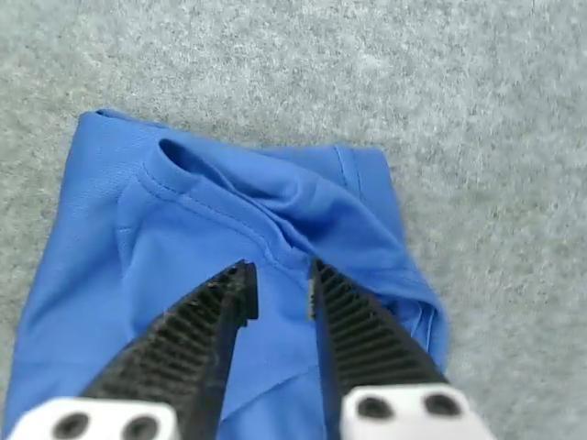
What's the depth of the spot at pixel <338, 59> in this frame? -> Around 0.207 m.
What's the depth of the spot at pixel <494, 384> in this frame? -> Around 0.204 m.
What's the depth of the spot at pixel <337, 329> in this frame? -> Around 0.102 m.
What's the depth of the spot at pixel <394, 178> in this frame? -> Around 0.206 m.
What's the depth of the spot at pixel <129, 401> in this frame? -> Around 0.077 m.
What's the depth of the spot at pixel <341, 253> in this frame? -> Around 0.175 m.
